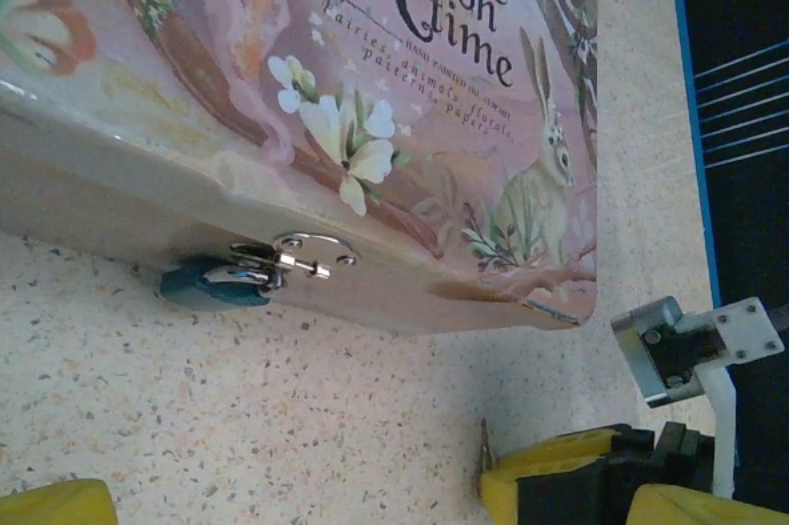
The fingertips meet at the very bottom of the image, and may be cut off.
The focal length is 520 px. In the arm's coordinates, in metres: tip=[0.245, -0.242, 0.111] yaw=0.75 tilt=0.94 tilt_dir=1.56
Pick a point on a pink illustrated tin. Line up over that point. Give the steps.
Pink illustrated tin: at (336, 80)
Spot straight below the gripper: (157, 459)
Error right in the image: about 0.002 m
Error up in the image: about 0.091 m
Image right, in the arm's axes = (cos(yaw), sin(yaw)) = (cos(0.75), sin(0.75)) = (0.732, 0.682)
Image up, in the arm's axes = (-sin(yaw), cos(yaw)) = (-0.682, 0.732)
Move = error right * image right + error up * image up = 0.002 * (0.732, 0.682) + 0.091 * (-0.682, 0.732) = (-0.061, 0.068) m
Target = tip + move = (0.245, -0.242) + (-0.061, 0.068) = (0.184, -0.174) m
Distance to move = sqrt((-0.061)^2 + 0.068^2) = 0.091 m
Lined up before the move (within 0.02 m)? 0.091 >= 0.02, so no
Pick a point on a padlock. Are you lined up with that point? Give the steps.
Padlock: at (216, 283)
Spot straight below the gripper: (157, 459)
Error right in the image: about -0.004 m
Error up in the image: about 0.050 m
Image right, in the arm's axes = (cos(yaw), sin(yaw)) = (cos(0.75), sin(0.75)) = (0.732, 0.682)
Image up, in the arm's axes = (-sin(yaw), cos(yaw)) = (-0.682, 0.732)
Move = error right * image right + error up * image up = -0.004 * (0.732, 0.682) + 0.050 * (-0.682, 0.732) = (-0.037, 0.034) m
Target = tip + move = (0.245, -0.242) + (-0.037, 0.034) = (0.208, -0.208) m
Distance to move = sqrt((-0.037)^2 + 0.034^2) = 0.050 m
Lined up (within 0.02 m)? 0.050 >= 0.02, so no
